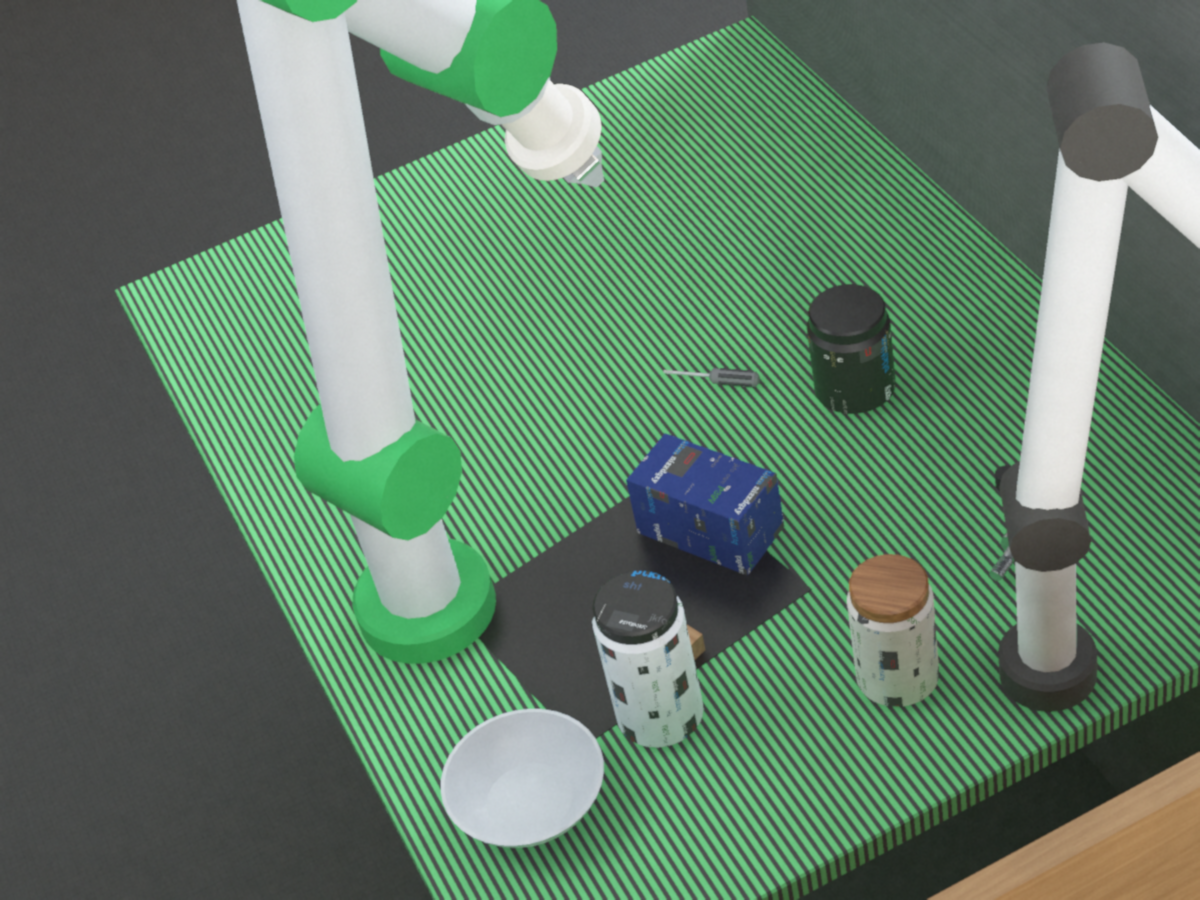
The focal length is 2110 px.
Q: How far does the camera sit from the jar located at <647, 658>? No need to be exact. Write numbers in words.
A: One hundred sixty-seven centimetres.
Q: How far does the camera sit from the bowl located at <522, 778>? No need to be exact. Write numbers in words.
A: One hundred seventy-five centimetres.
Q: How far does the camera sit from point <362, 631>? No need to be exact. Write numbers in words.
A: One hundred eighty-seven centimetres.
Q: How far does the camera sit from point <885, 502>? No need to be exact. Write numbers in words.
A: One hundred ninety-one centimetres.
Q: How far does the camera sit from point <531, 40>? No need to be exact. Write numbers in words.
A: One hundred sixty-four centimetres.
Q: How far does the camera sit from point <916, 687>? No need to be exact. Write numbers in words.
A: One hundred seventy-two centimetres.
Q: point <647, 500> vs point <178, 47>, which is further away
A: Point <178, 47>.
